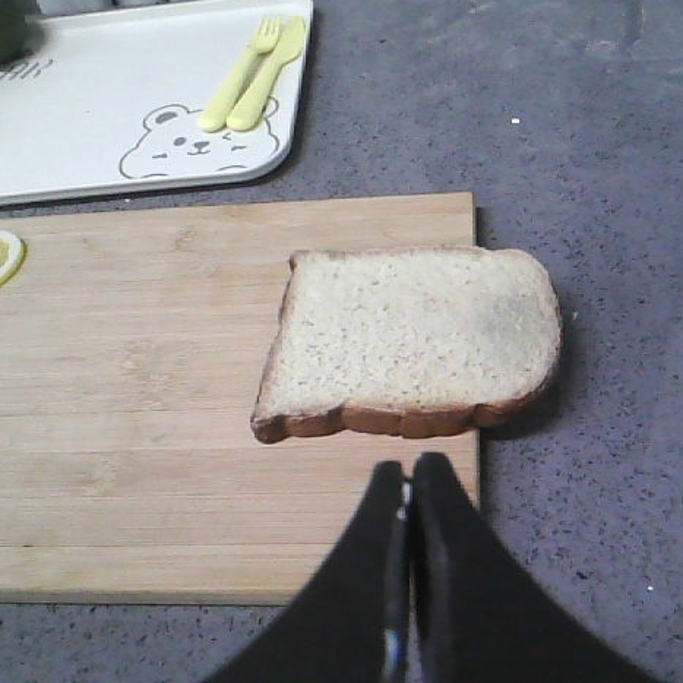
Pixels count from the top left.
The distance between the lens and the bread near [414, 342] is 33.7 centimeters.
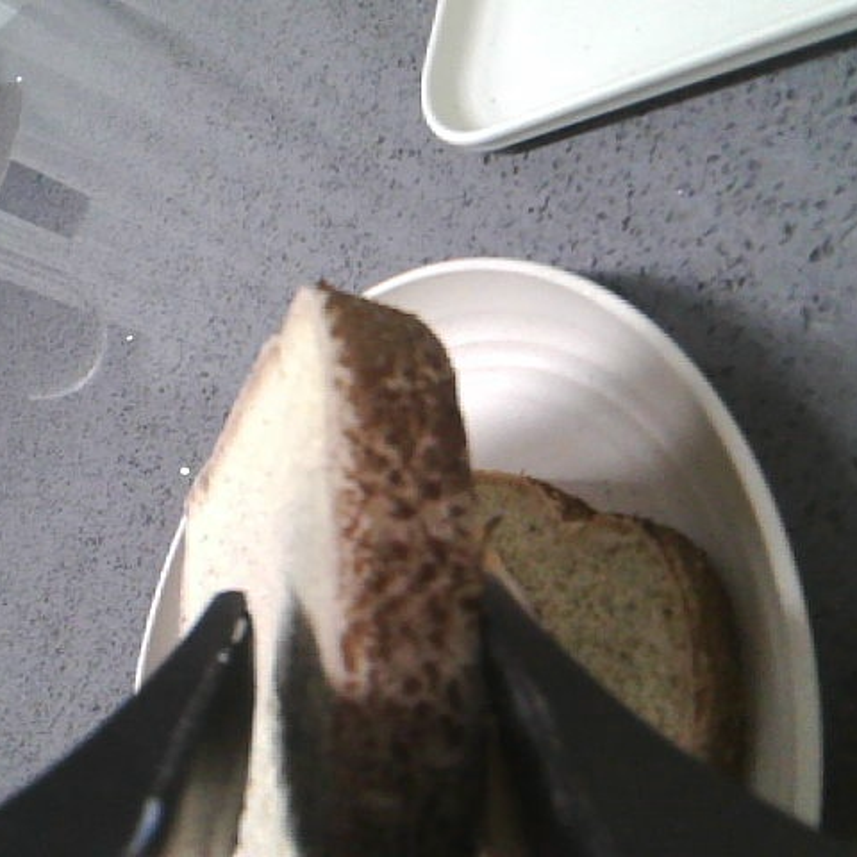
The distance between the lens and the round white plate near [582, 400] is 18.3 centimeters.
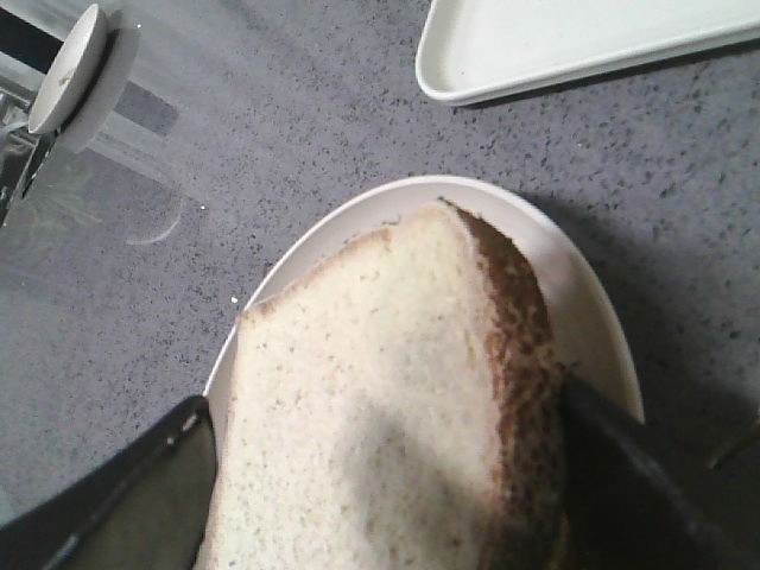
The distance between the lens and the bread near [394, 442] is 12.0 centimeters.
